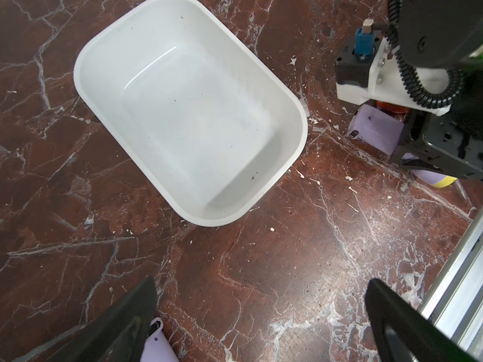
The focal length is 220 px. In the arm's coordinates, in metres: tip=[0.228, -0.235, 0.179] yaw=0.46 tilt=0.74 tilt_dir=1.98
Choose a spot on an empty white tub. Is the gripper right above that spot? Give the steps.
Empty white tub: pixel (91, 57)
Spot straight below the gripper: (253, 251)
Gap right in the picture: about -0.184 m
Gap up in the picture: about 0.198 m
Picture right, in the arm's axes = (cos(yaw), sin(yaw)) = (cos(0.46), sin(0.46)) = (0.896, 0.444)
Picture up, in the arm's axes = (-sin(yaw), cos(yaw)) = (-0.444, 0.896)
Move = gap right * picture right + gap up * picture up = -0.184 * (0.896, 0.444) + 0.198 * (-0.444, 0.896) = (-0.253, 0.096) m
New position = tip + move = (0.228, -0.235) + (-0.253, 0.096) = (-0.025, -0.139) m
Length of the move = sqrt((-0.253)^2 + 0.096^2) = 0.271 m
Lined up (within 0.02 m)? 0.271 >= 0.02, so no
